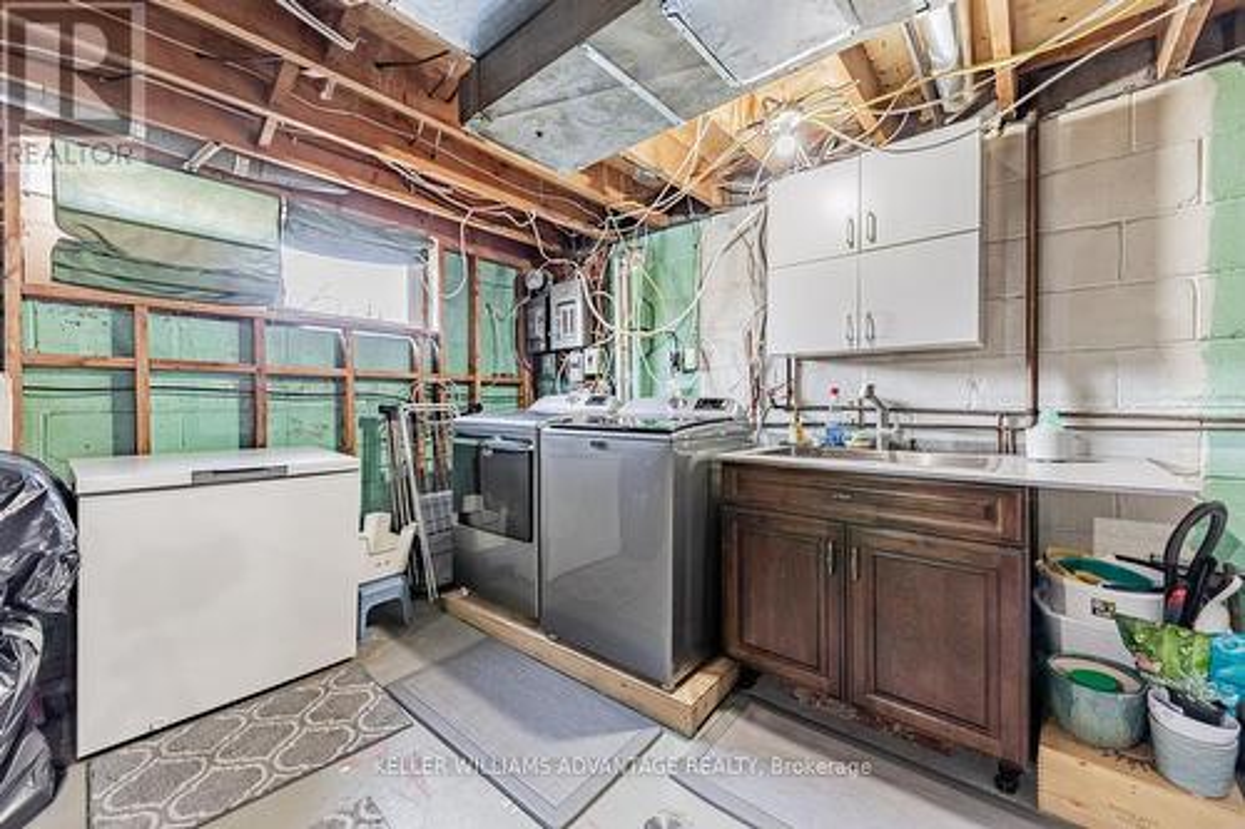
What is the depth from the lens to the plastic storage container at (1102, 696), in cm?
148.1
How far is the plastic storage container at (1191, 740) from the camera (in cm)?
130.7
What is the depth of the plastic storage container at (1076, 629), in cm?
160.4
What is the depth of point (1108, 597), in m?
1.587
